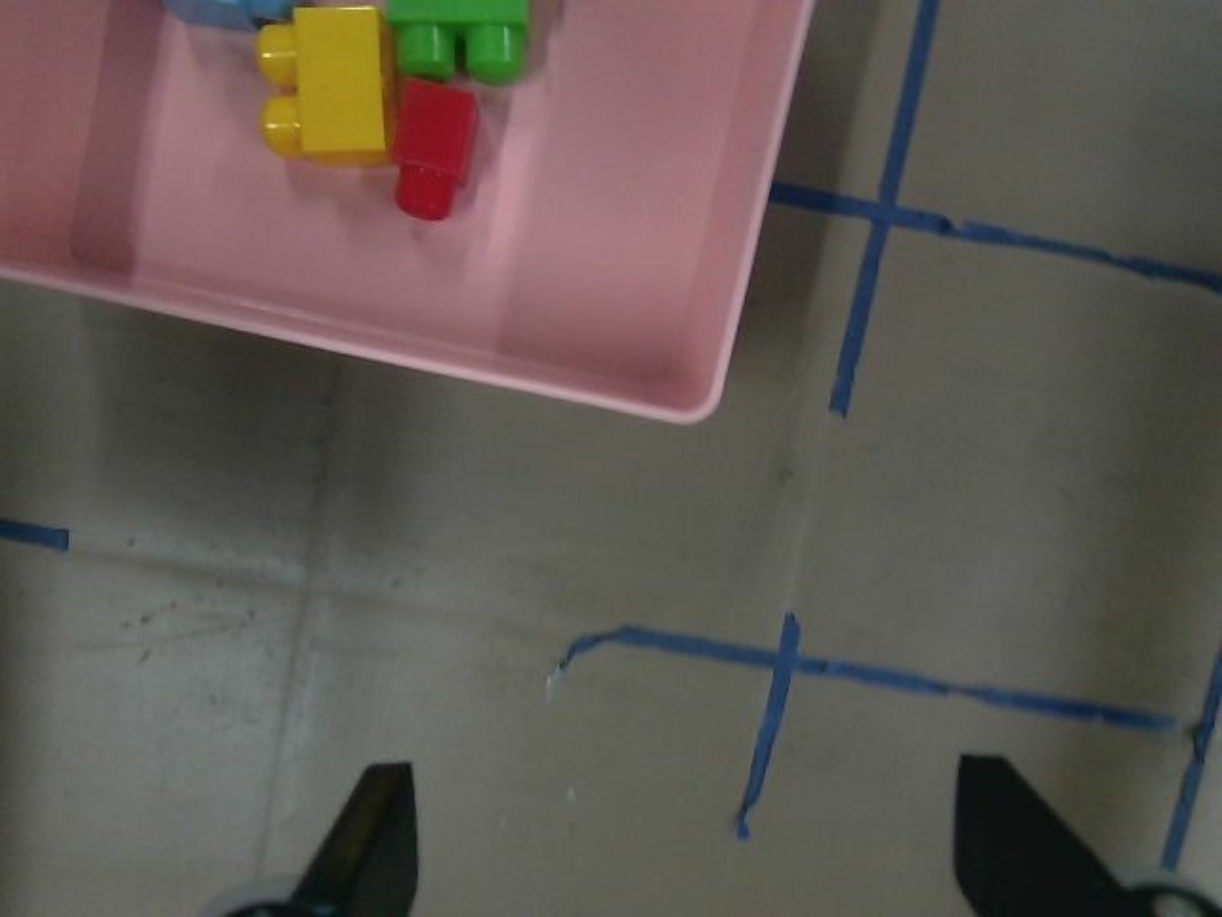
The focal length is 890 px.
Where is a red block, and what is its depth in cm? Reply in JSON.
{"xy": [440, 115], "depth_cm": 40.1}
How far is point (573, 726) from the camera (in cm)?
46.9
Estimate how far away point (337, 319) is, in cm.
43.9
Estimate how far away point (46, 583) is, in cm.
45.0
